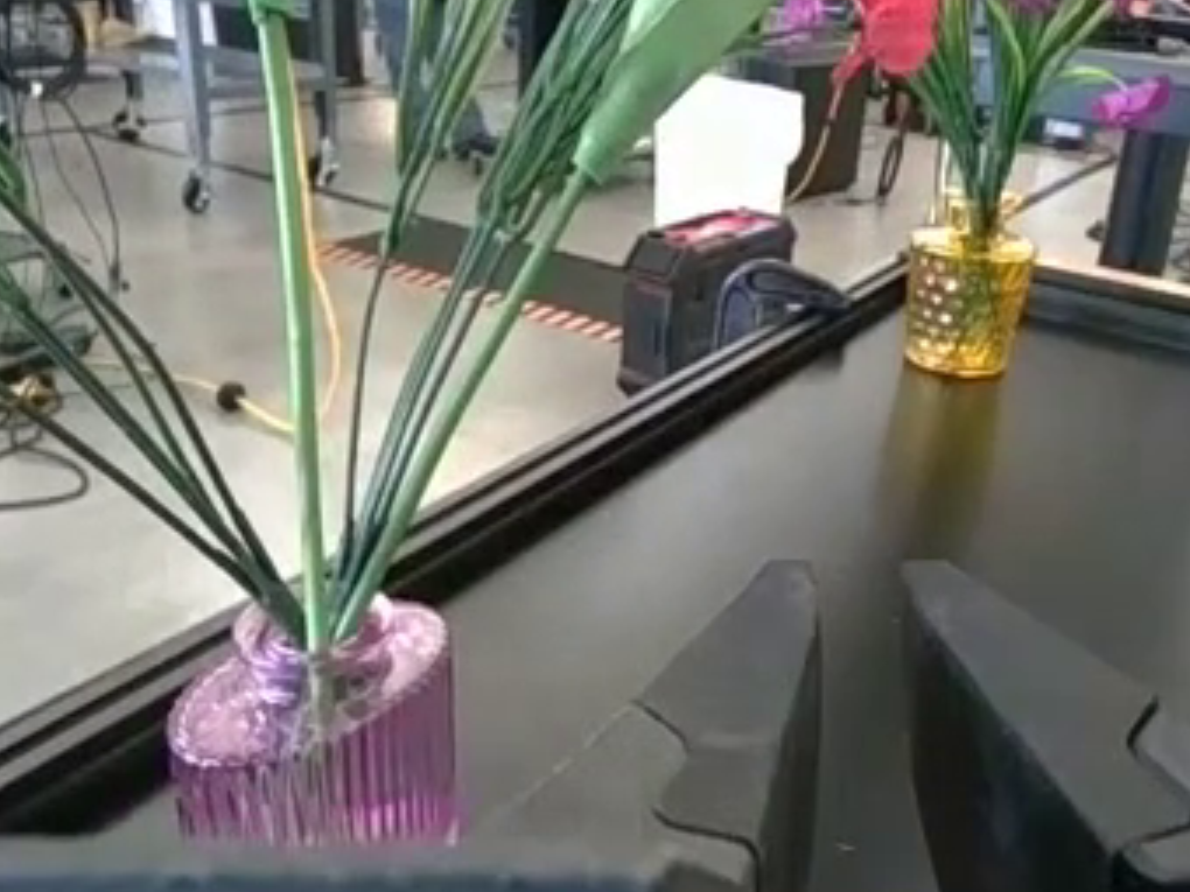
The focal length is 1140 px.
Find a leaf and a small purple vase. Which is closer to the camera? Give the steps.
Leaf: pixel (666, 54), depth ≈ 20.2 cm
Small purple vase: pixel (295, 778), depth ≈ 23.1 cm
Compare the depths: 20.2 < 23.1
Closer: leaf
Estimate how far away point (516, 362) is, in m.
2.819
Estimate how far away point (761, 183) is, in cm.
324.6
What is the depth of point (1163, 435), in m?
0.601
